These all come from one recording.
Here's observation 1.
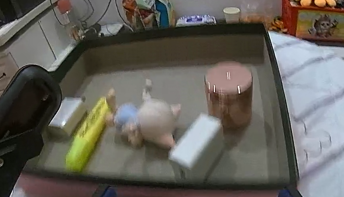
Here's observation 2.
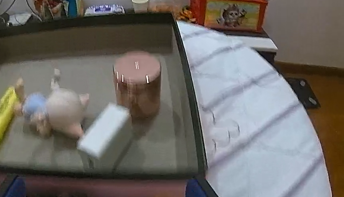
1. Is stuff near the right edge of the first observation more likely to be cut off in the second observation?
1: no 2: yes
1: no
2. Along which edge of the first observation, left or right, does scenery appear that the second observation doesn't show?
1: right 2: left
2: left
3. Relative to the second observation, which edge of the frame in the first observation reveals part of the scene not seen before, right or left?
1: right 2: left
2: left
